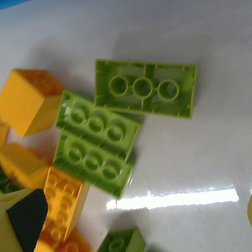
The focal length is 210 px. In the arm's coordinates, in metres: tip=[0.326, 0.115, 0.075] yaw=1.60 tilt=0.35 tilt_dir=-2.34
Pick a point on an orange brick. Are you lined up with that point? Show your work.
Orange brick: at (26, 99)
Spot straight below the gripper: (167, 153)
Error right in the image: about -0.094 m
Error up in the image: about 0.040 m
Image right, in the arm's axes = (cos(yaw), sin(yaw)) = (cos(1.60), sin(1.60)) = (-0.029, 1.000)
Image up, in the arm's axes = (-sin(yaw), cos(yaw)) = (-1.000, -0.029)
Move = error right * image right + error up * image up = -0.094 * (-0.029, 1.000) + 0.040 * (-1.000, -0.029) = (-0.037, -0.095) m
New position = tip + move = (0.326, 0.115) + (-0.037, -0.095) = (0.289, 0.020) m
Distance to move = sqrt((-0.037)^2 + (-0.095)^2) = 0.102 m
Lined up (within 0.02 m)? 0.102 >= 0.02, so no
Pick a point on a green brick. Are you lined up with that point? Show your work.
Green brick: at (144, 89)
Spot straight below the gripper: (167, 153)
Error right in the image: about -0.015 m
Error up in the image: about 0.047 m
Image right, in the arm's axes = (cos(yaw), sin(yaw)) = (cos(1.60), sin(1.60)) = (-0.029, 1.000)
Image up, in the arm's axes = (-sin(yaw), cos(yaw)) = (-1.000, -0.029)
Move = error right * image right + error up * image up = -0.015 * (-0.029, 1.000) + 0.047 * (-1.000, -0.029) = (-0.047, -0.016) m
New position = tip + move = (0.326, 0.115) + (-0.047, -0.016) = (0.279, 0.099) m
Distance to move = sqrt((-0.047)^2 + (-0.016)^2) = 0.050 m
Lined up (within 0.02 m)? 0.050 >= 0.02, so no
